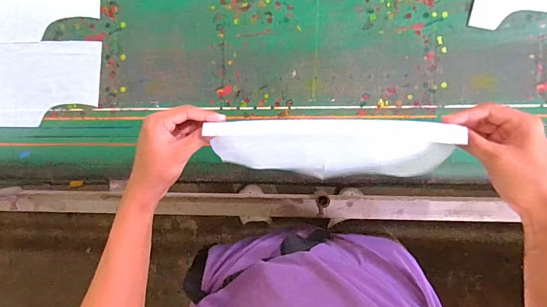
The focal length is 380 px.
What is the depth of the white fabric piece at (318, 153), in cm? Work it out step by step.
Edges: (201, 135), (468, 135)
Real span ≈ 34.1 cm
Span in pixels = 468 − 201 = 267 px
Distance from the camera = focal length × real span / span in pixels = 380 × 34.1 / 267 = 48.5 cm
